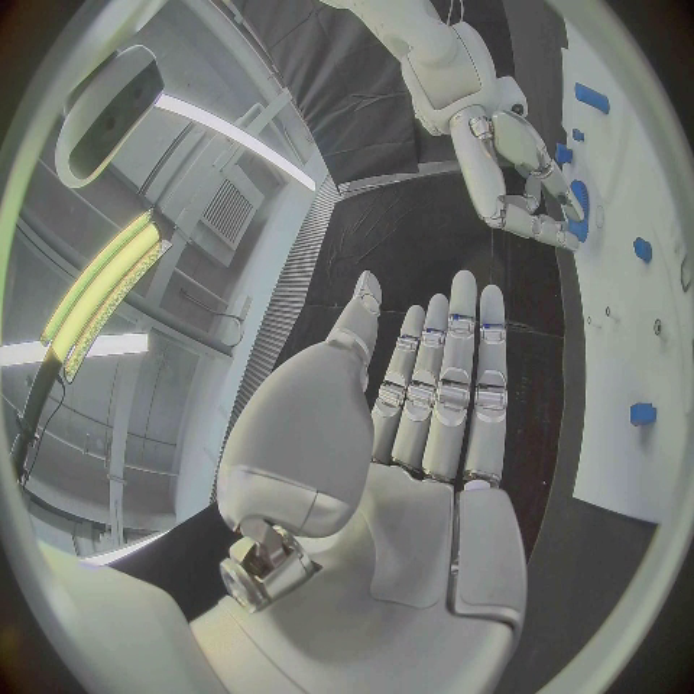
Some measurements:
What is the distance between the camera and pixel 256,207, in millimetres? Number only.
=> 2086
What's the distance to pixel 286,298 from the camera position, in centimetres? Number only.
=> 142.2
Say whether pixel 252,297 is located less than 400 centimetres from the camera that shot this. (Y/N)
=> Y.
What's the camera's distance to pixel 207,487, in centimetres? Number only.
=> 142.8
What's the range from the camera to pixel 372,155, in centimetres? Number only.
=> 102.1
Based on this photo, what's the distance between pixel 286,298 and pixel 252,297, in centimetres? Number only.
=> 63.7
